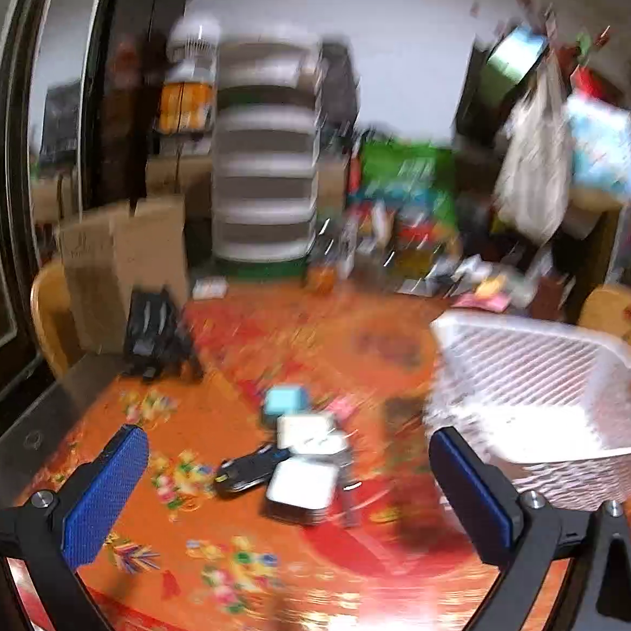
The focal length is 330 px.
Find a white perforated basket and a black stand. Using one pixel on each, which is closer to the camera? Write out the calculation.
White perforated basket: at (564, 407), depth ≈ 34.5 cm
Black stand: at (150, 336), depth ≈ 42.1 cm
Depths: 34.5 < 42.1
Answer: white perforated basket
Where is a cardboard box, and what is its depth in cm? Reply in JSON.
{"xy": [120, 277], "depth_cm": 41.1}
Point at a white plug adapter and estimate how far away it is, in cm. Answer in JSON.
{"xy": [306, 431], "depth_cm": 31.3}
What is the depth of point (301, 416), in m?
0.345
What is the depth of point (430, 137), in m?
1.310
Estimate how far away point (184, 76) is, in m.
1.039
